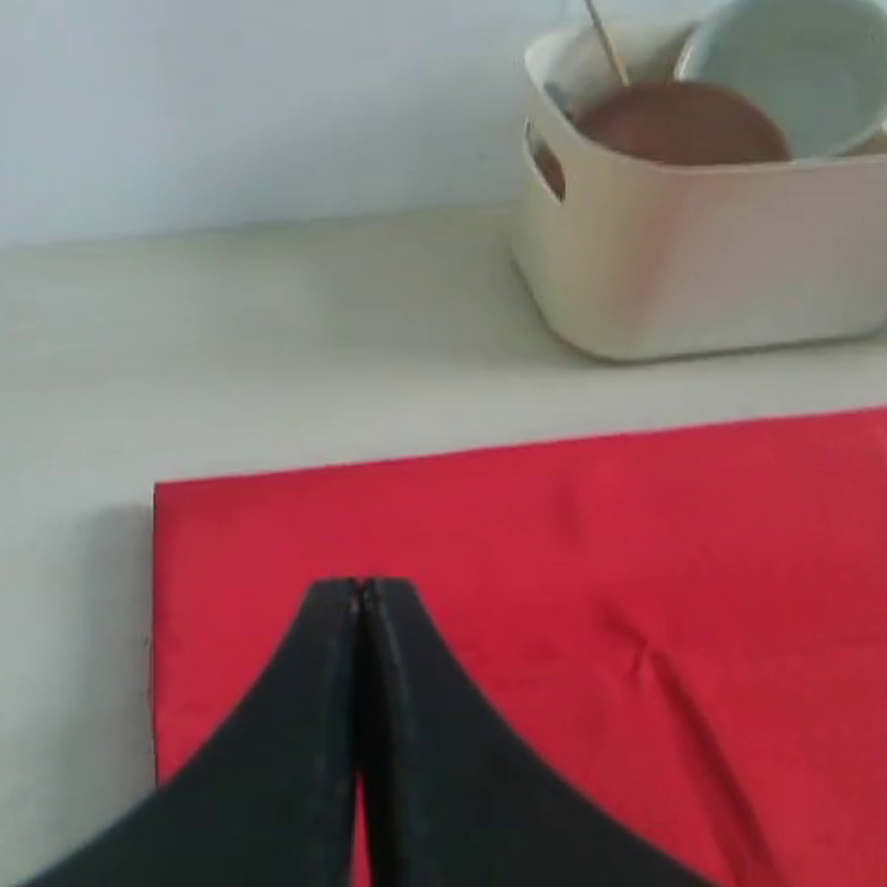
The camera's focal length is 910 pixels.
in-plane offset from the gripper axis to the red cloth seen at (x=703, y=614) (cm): right: 15.6 / down: 16.5
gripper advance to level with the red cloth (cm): 25.6
